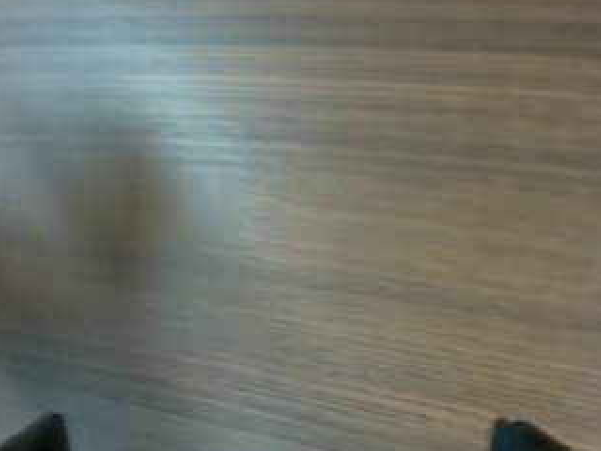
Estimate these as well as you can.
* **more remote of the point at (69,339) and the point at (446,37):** The point at (69,339).
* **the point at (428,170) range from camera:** 0.251 metres.
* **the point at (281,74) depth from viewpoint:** 0.267 metres.
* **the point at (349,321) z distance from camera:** 0.263 metres.
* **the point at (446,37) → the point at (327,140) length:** 0.062 metres.
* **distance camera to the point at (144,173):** 0.288 metres.
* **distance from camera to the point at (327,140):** 0.262 metres.
